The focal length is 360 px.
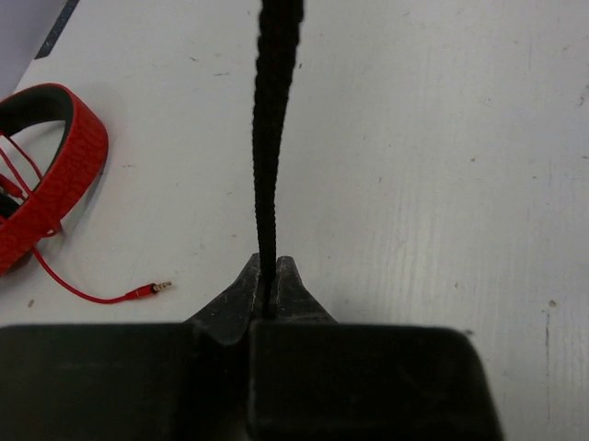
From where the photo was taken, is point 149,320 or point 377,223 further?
point 149,320

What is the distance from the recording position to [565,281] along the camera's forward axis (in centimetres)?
14.1

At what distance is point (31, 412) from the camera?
30 millimetres

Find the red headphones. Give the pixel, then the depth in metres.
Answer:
(51, 175), 0.253 metres

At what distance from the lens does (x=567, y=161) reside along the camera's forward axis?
15.7 cm

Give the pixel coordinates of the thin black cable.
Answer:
(274, 119)

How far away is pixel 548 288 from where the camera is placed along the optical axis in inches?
5.61

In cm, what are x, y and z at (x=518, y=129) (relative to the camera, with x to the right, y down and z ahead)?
(11.0, -4.5, 17.1)

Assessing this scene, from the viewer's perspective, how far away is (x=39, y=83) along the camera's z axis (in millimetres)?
418

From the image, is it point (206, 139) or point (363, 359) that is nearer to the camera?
point (363, 359)

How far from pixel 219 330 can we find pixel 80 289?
22.6cm

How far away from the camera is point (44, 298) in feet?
0.876

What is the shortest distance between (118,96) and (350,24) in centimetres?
21.9

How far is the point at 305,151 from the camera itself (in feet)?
0.717

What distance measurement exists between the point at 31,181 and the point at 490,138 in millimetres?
372

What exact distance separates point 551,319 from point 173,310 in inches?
7.37

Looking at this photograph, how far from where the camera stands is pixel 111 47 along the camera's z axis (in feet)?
1.232

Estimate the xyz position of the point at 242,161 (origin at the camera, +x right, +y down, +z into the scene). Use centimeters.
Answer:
(-2.9, -4.1, 23.7)

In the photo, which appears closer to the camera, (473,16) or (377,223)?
(377,223)
